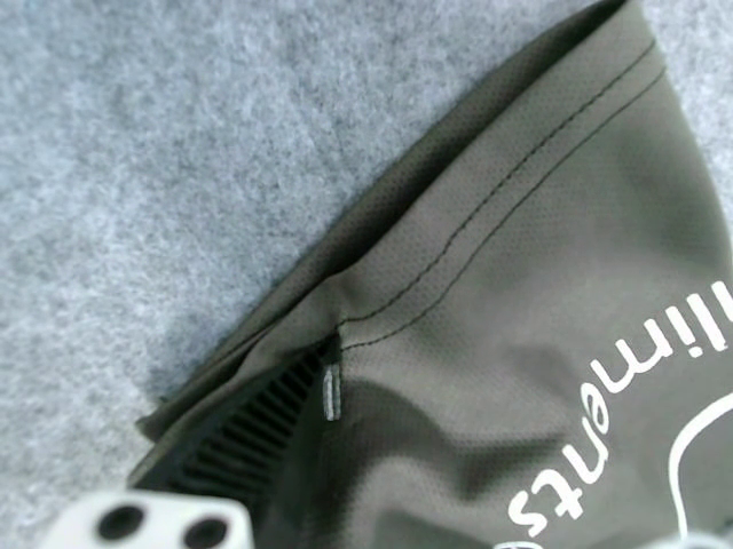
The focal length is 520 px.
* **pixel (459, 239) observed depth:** 13.0cm.
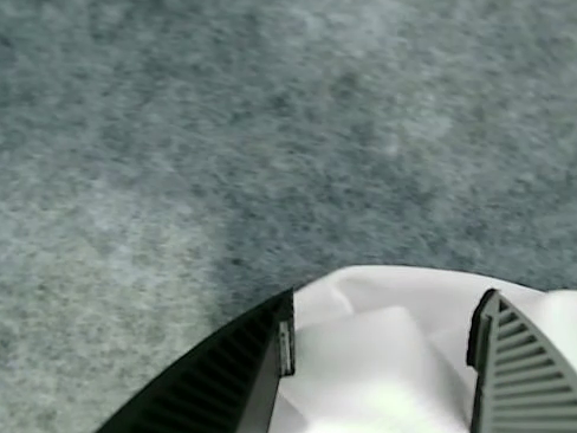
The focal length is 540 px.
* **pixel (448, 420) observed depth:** 13.6cm.
